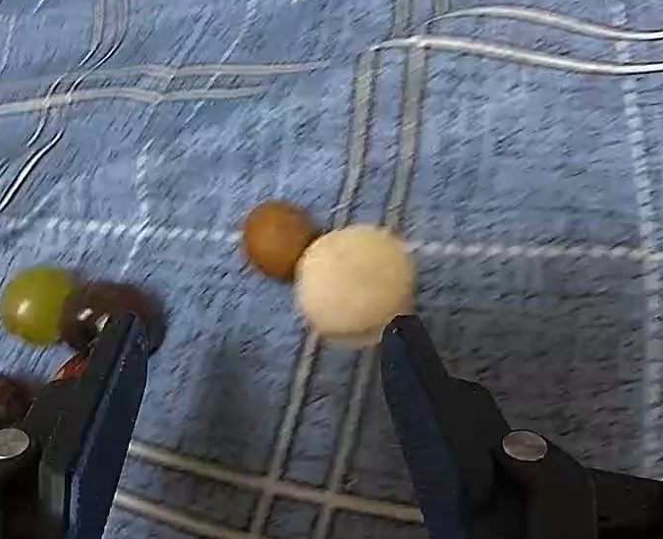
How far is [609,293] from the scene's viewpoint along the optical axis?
0.143 m

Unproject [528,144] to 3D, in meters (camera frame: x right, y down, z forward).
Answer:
(0.061, -0.036, 0.173)

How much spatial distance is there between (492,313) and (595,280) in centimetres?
2.9

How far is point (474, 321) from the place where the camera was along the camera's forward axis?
0.497ft

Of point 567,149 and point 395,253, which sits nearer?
point 395,253

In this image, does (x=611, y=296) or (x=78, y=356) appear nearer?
(x=611, y=296)

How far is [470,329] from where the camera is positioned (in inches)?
5.94

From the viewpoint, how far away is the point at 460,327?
0.152m

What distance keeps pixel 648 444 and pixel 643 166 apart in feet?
0.261

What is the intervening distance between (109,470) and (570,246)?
4.86 inches

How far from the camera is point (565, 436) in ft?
0.426

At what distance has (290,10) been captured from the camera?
23.7 cm

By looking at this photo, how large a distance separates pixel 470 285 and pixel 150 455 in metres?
0.097

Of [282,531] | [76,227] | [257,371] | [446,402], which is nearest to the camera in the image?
[446,402]

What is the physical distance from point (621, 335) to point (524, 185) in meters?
0.053

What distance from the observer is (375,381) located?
0.151m

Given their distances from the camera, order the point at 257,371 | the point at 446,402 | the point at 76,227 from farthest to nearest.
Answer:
1. the point at 76,227
2. the point at 257,371
3. the point at 446,402

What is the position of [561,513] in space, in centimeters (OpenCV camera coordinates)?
(3.0, 3.2, 7.0)

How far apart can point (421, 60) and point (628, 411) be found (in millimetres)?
132

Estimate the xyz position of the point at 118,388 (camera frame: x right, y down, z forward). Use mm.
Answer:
(-36, 21, 98)

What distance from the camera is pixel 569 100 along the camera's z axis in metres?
0.176

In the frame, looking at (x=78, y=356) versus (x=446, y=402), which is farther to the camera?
(x=78, y=356)

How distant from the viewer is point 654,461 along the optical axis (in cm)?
12.0
